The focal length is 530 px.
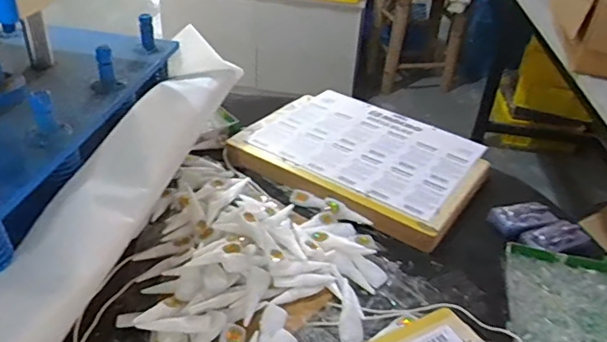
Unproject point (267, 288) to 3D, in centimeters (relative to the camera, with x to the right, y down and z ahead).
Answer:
(-4.8, 15.4, 69.2)

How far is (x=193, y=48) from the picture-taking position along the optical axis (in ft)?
2.777

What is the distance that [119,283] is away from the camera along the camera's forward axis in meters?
0.718

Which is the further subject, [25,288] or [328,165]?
[328,165]

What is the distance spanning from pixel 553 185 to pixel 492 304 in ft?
6.136

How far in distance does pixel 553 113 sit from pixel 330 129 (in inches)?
67.99

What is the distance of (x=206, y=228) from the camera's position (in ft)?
2.554

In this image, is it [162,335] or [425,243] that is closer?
[162,335]

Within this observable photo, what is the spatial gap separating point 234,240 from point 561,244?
50.4 centimetres

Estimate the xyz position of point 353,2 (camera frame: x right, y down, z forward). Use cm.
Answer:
(23.4, -78.4, 246.5)

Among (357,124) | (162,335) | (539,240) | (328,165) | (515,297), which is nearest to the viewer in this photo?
(162,335)

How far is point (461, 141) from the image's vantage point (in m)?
1.017

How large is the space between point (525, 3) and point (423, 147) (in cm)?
145.7

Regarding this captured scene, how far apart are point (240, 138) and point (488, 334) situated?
1.754ft

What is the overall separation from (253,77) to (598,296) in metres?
2.349

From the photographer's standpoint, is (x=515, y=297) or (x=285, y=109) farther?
(x=285, y=109)

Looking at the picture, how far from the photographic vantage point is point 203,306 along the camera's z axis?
655mm

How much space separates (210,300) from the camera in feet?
2.175

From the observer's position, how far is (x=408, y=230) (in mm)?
816

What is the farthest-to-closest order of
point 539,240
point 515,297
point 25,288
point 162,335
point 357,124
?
point 357,124, point 539,240, point 515,297, point 162,335, point 25,288

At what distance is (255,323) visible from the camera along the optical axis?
2.141 ft

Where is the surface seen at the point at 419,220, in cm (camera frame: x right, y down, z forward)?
(18.0, 7.7, 82.2)

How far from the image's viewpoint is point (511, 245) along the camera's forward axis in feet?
2.650
